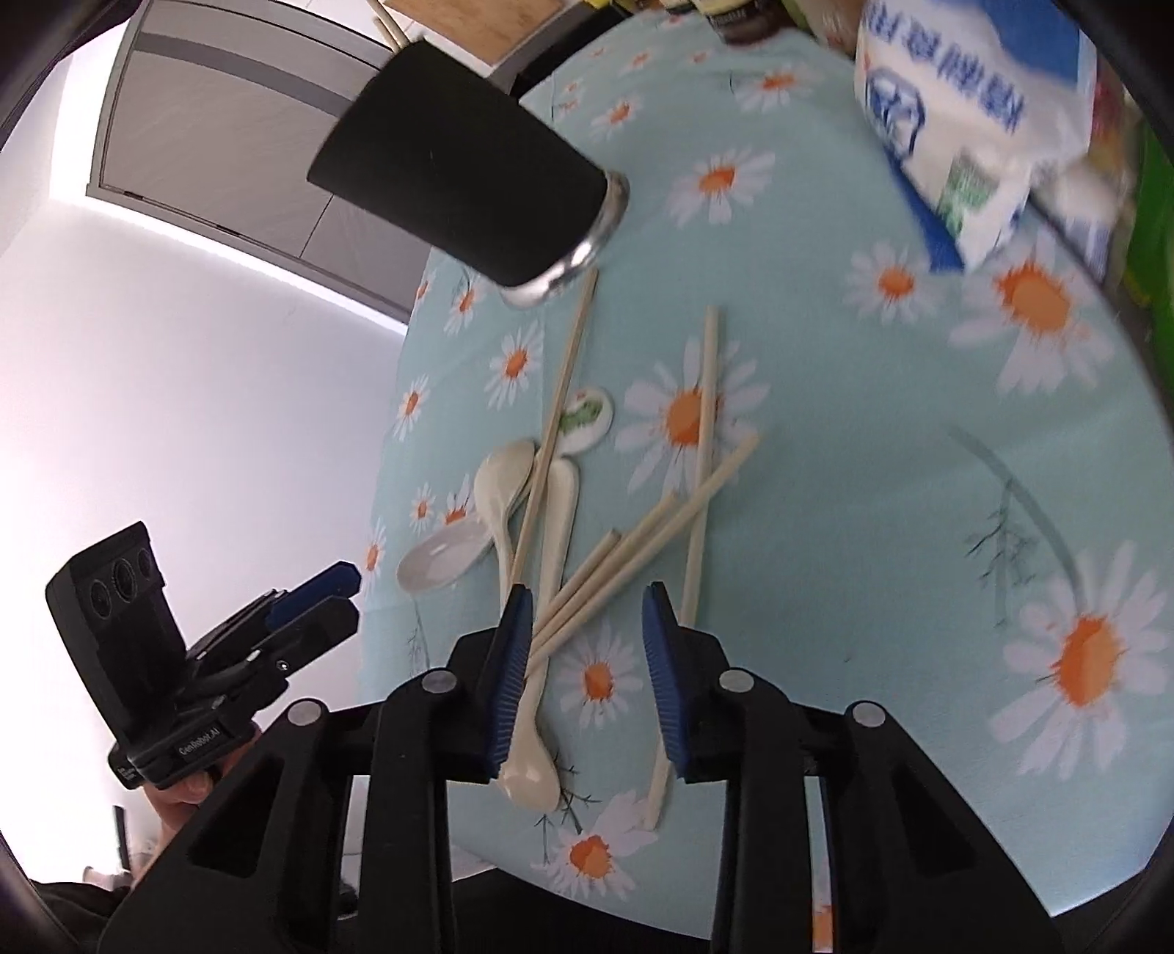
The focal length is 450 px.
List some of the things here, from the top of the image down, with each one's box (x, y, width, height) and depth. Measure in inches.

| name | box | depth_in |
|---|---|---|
| black cylindrical utensil holder | [307, 42, 304, 246] | 6.5 |
| wooden chopstick | [511, 266, 88, 320] | 7.9 |
| wooden chopstick | [643, 306, 76, 524] | 5.0 |
| wooden chopstick | [527, 434, 234, 241] | 6.0 |
| white spoon | [473, 440, 63, 168] | 8.4 |
| white spoon | [498, 458, 81, 356] | 6.0 |
| wooden chopstick | [531, 492, 148, 166] | 6.4 |
| white spoon | [396, 513, 97, 81] | 8.7 |
| wooden chopstick | [534, 528, 87, 105] | 6.7 |

